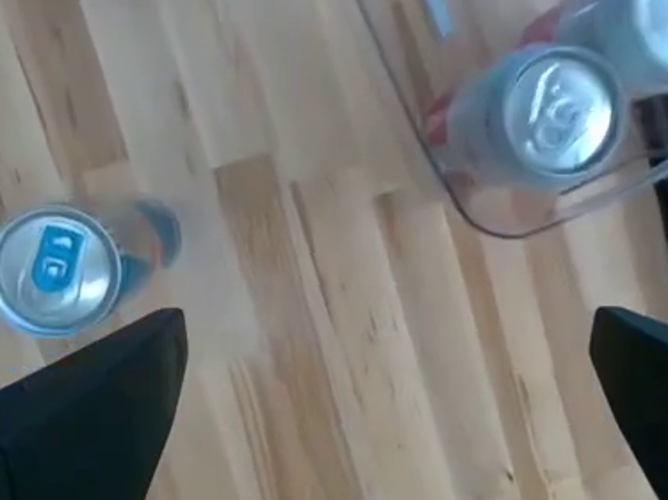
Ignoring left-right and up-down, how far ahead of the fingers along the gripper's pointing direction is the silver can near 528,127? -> About 14.6 centimetres.
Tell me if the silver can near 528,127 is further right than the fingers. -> yes
